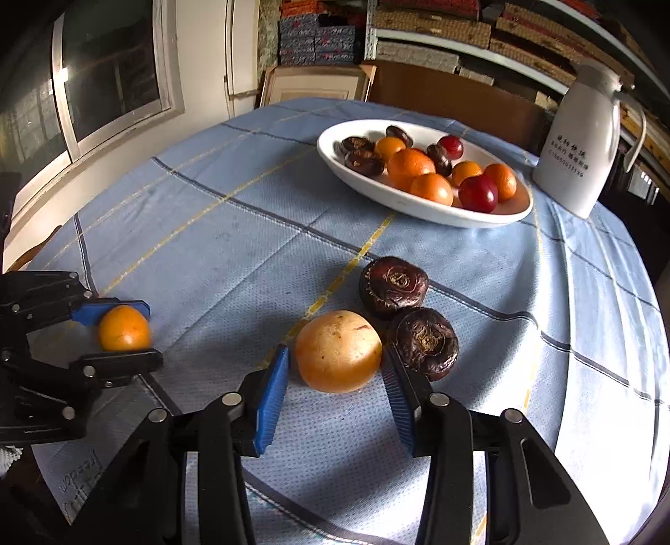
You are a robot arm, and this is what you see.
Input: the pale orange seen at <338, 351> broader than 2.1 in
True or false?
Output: False
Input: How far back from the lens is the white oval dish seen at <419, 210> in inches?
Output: 7.4
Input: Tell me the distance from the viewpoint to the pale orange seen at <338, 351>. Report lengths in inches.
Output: 4.3
